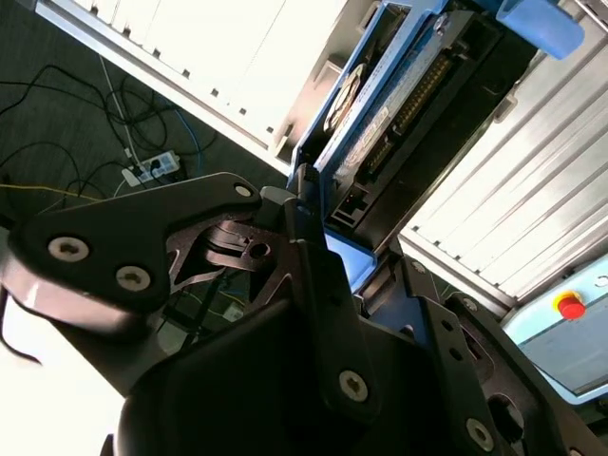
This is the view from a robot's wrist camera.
What's the depth to the light-blue carrier at [353, 259]? (in inches) Digits only. 5.3
Which one is more in the foreground, the point at [222, 123] or the point at [279, 237]? point at [279, 237]
What's the z-distance of the point at [161, 239] from the camera? (in inches) Digits only. 3.1
Is distance camera to the point at [222, 144] smaller than 30 in? Write 1 for yes and 0 for no. 0
What distance separates the point at [505, 121] from the camera? (in inches) Digits only. 17.0
Which of these two is further from the camera: the point at [93, 309], the point at [571, 142]? point at [571, 142]
